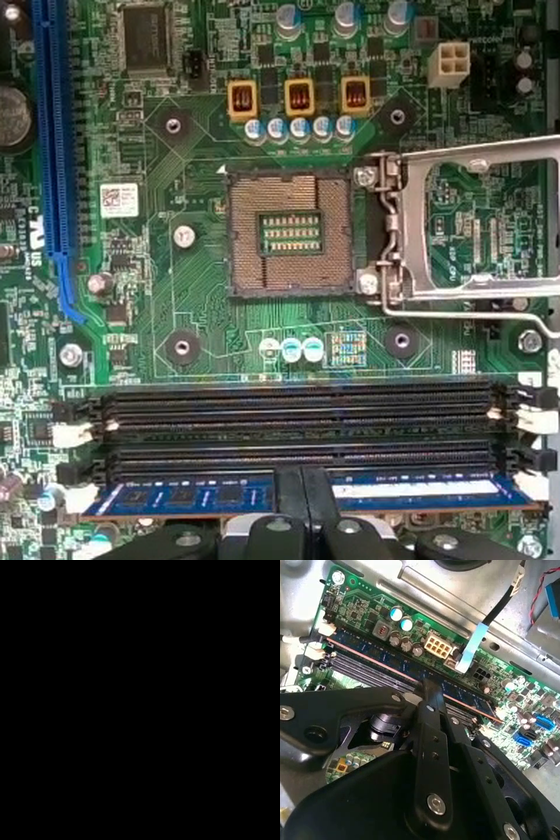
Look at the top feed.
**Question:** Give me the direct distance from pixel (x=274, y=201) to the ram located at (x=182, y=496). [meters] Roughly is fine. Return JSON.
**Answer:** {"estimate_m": 0.10}

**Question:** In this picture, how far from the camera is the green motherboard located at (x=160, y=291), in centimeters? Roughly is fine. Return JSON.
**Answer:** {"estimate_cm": 19}

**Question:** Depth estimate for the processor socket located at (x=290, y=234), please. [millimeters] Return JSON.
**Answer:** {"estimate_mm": 192}

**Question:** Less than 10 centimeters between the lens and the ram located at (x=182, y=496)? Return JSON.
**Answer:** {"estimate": false}

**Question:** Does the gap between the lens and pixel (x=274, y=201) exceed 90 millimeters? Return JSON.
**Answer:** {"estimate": true}

